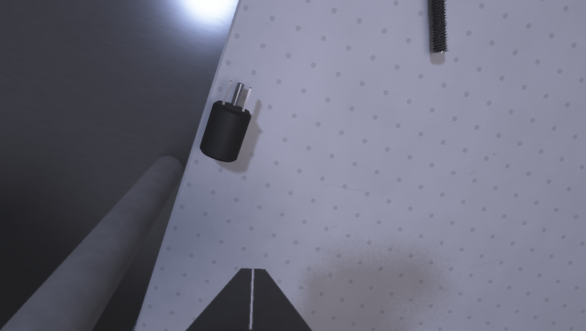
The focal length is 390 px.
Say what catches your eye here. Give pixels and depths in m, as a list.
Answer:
- bolt (437, 2): 0.244 m
- charger (226, 127): 0.230 m

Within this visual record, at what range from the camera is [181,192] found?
27.3cm

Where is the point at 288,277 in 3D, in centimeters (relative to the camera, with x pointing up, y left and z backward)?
(-8.8, 0.4, -30.0)

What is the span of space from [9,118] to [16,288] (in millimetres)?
569

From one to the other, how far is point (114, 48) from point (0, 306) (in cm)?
94.9

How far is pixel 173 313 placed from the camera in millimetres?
298

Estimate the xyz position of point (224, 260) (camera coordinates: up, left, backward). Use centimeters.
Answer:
(-7.2, 5.3, -29.0)

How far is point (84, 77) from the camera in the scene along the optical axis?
1.068 meters

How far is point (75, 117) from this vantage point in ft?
3.585

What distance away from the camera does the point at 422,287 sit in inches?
12.39

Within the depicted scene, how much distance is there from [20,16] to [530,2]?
1.199m

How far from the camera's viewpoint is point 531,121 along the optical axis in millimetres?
287

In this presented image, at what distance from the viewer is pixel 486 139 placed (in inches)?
11.31

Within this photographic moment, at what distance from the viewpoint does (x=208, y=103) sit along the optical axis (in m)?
0.259
